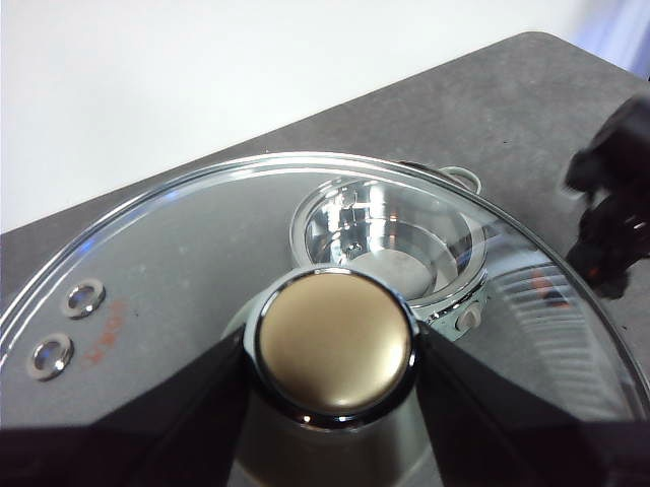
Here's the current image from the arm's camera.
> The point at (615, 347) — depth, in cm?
17.0 centimeters
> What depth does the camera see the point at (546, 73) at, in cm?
98.4 centimeters
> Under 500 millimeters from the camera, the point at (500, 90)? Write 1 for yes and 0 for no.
0
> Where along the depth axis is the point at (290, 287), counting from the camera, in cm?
11.3 centimeters
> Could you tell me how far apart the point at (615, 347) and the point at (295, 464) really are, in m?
0.129 meters
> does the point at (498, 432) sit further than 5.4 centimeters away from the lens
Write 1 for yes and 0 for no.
1
